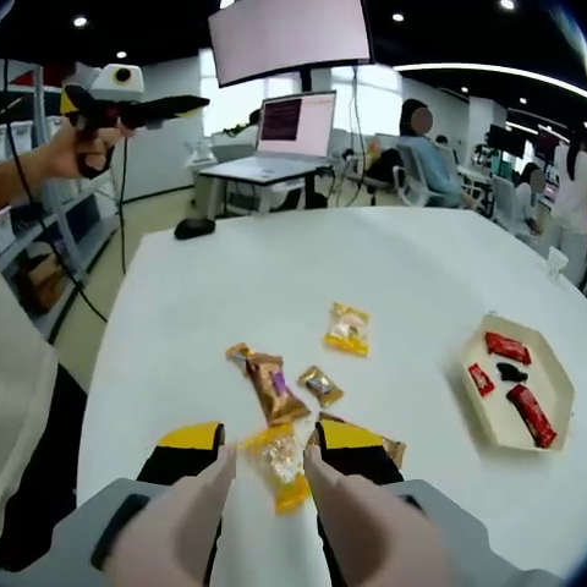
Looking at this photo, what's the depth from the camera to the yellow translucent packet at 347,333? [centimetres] 28.5 centimetres.
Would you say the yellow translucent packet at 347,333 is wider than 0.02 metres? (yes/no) Yes.
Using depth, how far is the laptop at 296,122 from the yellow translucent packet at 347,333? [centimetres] 72.8 centimetres.
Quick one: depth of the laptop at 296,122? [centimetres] 68.1 centimetres.
